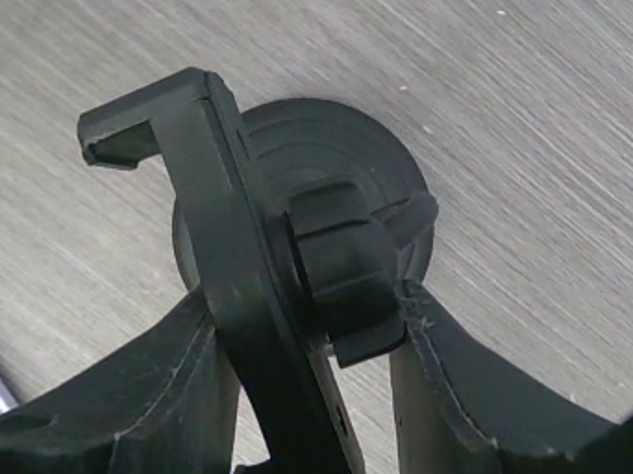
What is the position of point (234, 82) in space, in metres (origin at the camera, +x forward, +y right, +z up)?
(0.315, -0.036, 0.068)

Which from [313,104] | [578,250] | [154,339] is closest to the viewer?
[154,339]

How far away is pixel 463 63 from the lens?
324 mm

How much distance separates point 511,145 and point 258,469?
9.70 inches

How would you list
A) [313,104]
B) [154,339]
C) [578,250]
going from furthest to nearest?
[578,250] → [313,104] → [154,339]

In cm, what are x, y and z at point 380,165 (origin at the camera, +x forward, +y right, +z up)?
(31.3, 2.8, 3.1)

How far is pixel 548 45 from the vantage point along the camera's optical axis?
327 mm

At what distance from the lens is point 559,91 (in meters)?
0.329

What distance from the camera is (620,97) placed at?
1.088 ft

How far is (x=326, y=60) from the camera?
0.318m

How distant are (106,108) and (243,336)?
4.2 cm

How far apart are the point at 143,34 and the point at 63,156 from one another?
0.205 ft

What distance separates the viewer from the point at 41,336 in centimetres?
31.3

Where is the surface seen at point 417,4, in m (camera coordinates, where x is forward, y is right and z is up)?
(0.321, 0.045, 0.105)

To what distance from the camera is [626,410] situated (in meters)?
0.340

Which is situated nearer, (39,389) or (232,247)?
(232,247)

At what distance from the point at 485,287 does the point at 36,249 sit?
0.198 meters

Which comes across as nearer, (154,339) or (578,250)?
(154,339)

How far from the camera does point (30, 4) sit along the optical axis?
30.5 centimetres

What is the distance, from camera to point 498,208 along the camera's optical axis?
12.96 inches

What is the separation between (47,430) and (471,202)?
0.278m

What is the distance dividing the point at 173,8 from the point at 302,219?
223 millimetres
